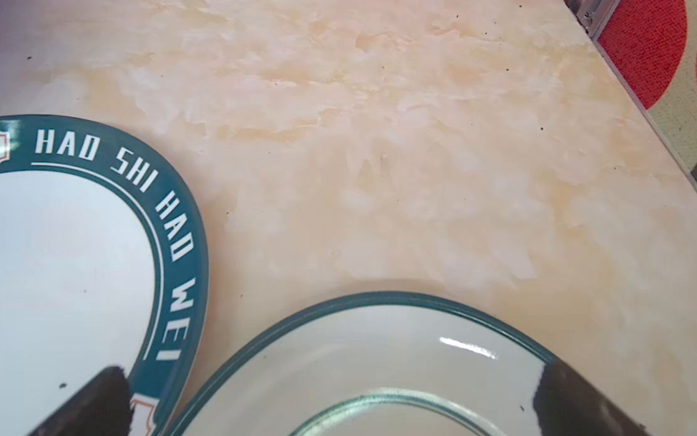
From where the picture was taken, pixel 525,399 is about 16.8 cm away.
The camera depth at pixel 287,210 is 21.0 cm.
The estimated distance from pixel 562,354 to pixel 287,210 is 13.4 cm.
